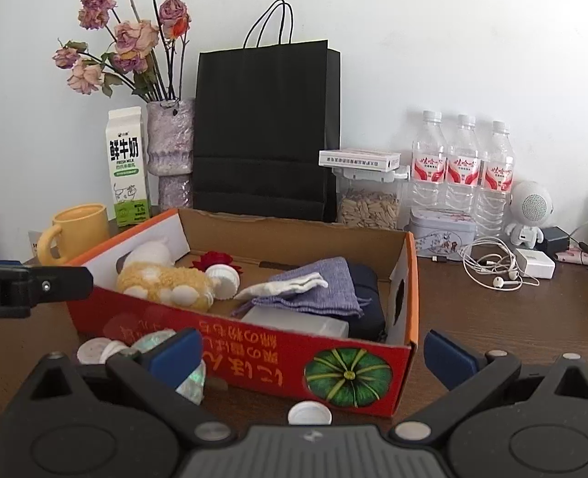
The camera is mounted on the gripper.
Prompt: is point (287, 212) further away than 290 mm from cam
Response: Yep.

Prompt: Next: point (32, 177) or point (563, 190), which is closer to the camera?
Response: Point (563, 190).

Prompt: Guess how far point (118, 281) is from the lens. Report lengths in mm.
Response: 306 mm.

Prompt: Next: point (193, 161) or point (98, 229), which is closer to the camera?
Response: Point (98, 229).

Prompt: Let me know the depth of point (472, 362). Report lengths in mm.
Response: 89 mm.

